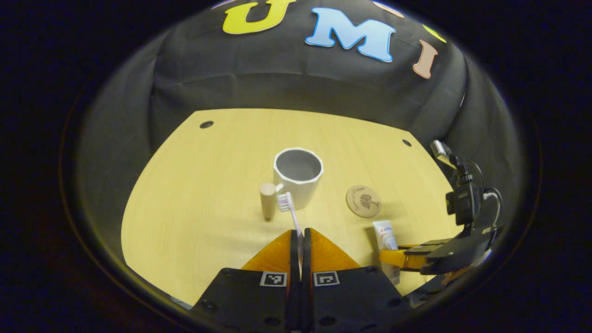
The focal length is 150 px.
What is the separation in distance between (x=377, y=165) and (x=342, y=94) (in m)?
0.396

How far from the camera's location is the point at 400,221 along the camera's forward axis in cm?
27.8

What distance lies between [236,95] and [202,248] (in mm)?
681

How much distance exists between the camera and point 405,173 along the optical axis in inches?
15.98

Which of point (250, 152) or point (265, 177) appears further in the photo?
point (250, 152)

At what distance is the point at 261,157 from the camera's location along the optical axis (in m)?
0.383

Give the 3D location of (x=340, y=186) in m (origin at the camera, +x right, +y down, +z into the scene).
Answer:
(0.108, 0.051, 0.346)

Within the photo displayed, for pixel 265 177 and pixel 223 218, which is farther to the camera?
pixel 265 177

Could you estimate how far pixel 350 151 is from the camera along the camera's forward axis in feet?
1.470

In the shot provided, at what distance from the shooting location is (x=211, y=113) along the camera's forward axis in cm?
54.5

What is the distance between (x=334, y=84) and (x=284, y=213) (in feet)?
1.980

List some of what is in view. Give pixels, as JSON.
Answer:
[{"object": "cup", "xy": [298, 177]}]

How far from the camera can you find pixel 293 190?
8.85 inches

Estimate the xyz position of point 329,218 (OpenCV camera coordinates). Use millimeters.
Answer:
(68, 119, 282)

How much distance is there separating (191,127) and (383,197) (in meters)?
0.715

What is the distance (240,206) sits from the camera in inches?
10.86

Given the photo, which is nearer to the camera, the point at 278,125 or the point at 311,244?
the point at 311,244

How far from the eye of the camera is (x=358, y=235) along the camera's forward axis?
257 mm
